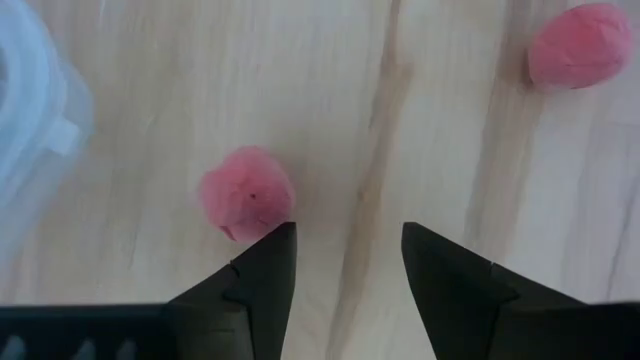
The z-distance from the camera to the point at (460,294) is 2.8 inches.
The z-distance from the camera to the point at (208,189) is 4.6 inches.
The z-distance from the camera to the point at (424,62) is 5.1 inches.
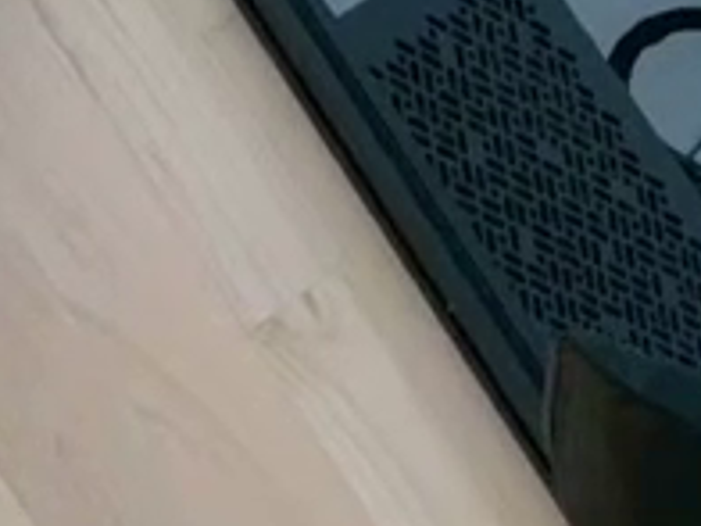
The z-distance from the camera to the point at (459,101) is 30.7 inches.
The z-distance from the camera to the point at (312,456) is 15.8 inches.
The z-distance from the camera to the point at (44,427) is 14.2 inches.
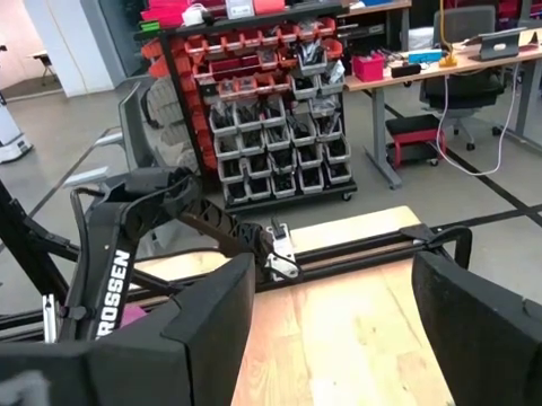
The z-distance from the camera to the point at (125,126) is 79.2 inches.
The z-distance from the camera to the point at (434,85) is 112.0 inches.
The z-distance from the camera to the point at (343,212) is 95.8 inches.
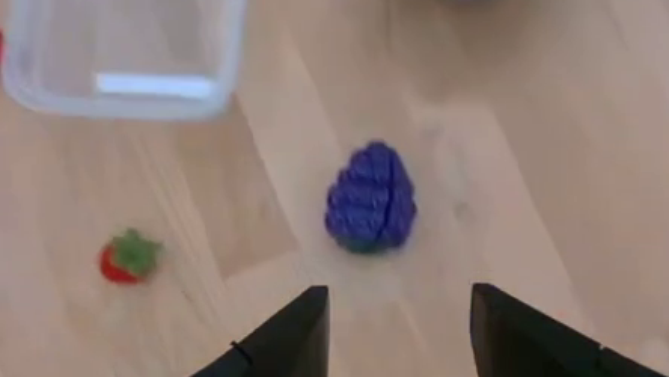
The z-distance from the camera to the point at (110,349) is 11.1 inches.
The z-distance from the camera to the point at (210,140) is 12.0 inches.
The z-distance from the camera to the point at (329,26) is 12.4 inches.
